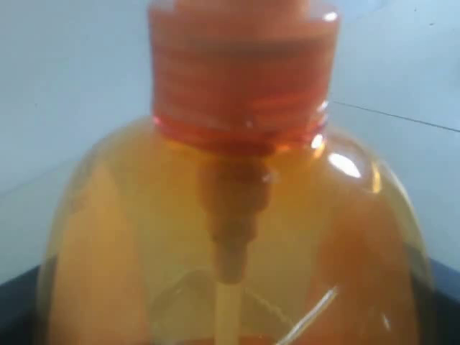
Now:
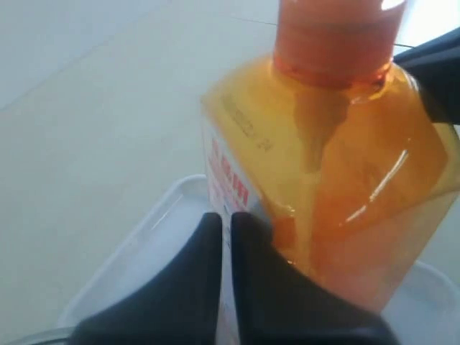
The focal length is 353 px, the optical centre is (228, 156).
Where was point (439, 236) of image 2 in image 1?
out of view
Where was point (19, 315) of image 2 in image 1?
out of view
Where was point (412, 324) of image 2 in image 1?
out of view
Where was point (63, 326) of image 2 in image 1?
out of view
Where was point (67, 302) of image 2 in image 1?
out of view
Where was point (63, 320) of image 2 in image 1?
out of view
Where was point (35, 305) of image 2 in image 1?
out of view
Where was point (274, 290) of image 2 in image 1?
on the gripper
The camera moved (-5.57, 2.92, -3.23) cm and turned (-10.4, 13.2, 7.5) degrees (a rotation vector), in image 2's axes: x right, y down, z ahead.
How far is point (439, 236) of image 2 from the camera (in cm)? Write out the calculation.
Match in image 1: out of view, so can't triangulate
Depth by eye ≈ 30.9 cm
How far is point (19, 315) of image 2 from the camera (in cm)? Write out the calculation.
Match in image 1: out of view, so can't triangulate
Depth by eye ≈ 28.1 cm
